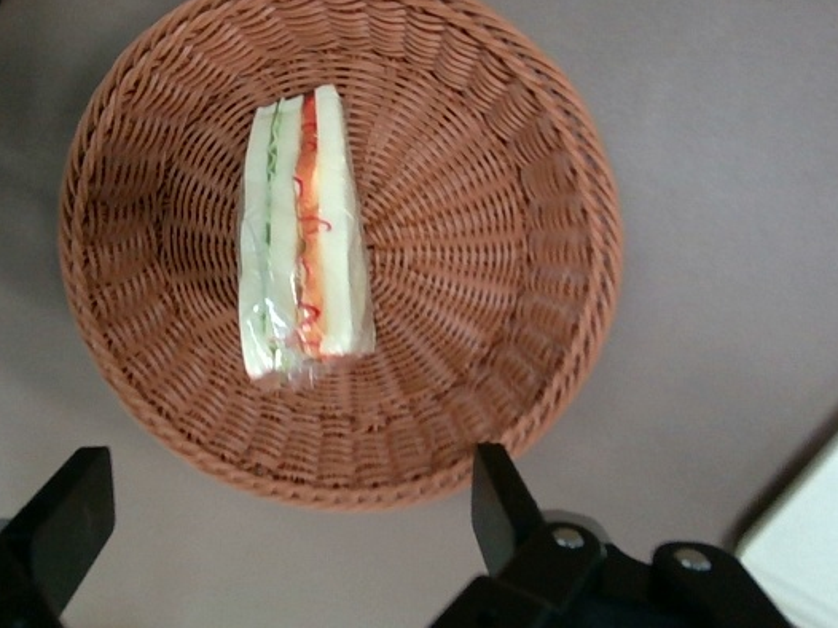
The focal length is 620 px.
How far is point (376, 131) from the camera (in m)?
0.338
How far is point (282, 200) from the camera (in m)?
0.289
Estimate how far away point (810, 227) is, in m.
0.352
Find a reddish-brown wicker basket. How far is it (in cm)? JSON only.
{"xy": [486, 188], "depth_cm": 34.3}
